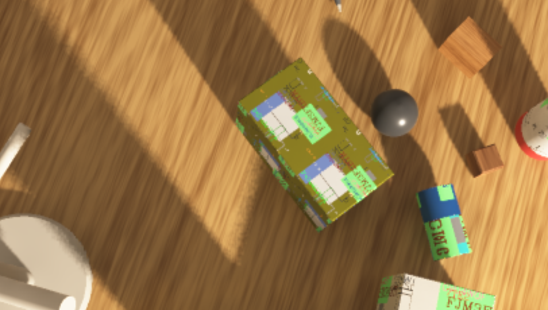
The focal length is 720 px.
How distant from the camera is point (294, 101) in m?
0.58

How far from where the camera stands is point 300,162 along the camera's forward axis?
0.57 metres

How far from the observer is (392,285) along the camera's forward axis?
1.935 ft

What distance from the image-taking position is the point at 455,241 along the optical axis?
2.005 feet

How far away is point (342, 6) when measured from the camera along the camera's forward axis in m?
0.69

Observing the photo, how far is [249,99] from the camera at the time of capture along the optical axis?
579 mm

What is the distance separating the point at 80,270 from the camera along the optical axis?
0.60 m

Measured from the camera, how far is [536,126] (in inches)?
24.73
